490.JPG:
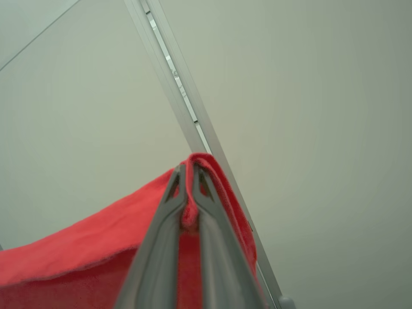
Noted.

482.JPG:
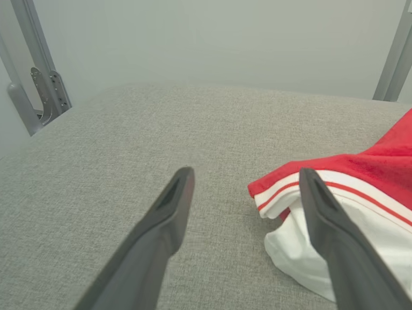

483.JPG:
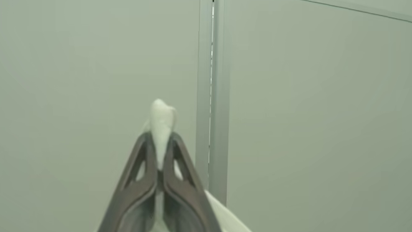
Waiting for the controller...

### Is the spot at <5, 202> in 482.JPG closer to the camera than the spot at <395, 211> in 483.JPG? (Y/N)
Y.

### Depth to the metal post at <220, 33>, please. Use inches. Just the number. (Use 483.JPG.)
21

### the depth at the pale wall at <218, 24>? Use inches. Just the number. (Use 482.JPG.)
25

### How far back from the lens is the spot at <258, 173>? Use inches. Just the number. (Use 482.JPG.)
10

